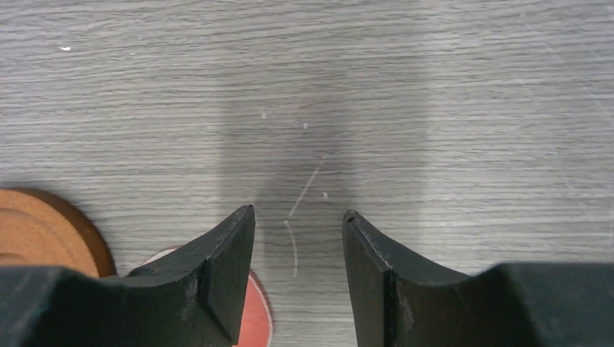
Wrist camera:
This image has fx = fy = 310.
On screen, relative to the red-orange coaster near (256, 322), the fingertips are higher.
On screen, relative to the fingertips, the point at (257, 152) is higher.
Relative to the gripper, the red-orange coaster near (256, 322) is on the left.
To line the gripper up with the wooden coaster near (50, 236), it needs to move 12.7 centimetres left.
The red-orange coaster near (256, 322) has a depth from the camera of 16.2 centimetres.
